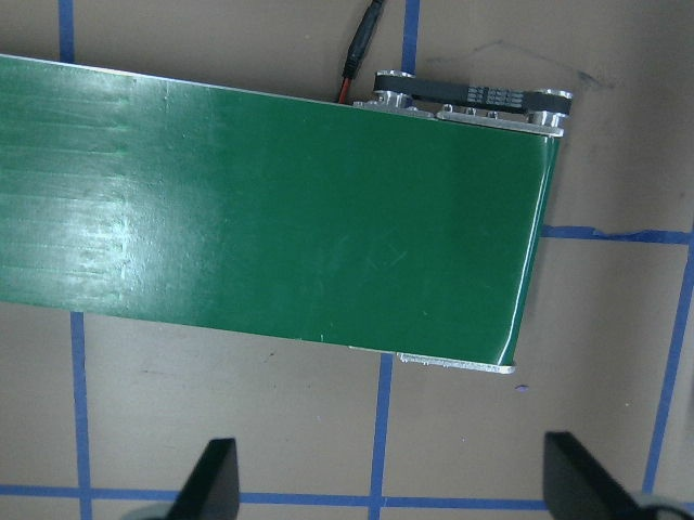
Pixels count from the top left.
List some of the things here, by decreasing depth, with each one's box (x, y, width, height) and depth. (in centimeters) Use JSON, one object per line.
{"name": "black cable connector", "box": [338, 0, 46, 103], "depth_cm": 35.2}
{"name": "green conveyor belt", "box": [0, 56, 558, 309], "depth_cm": 31.0}

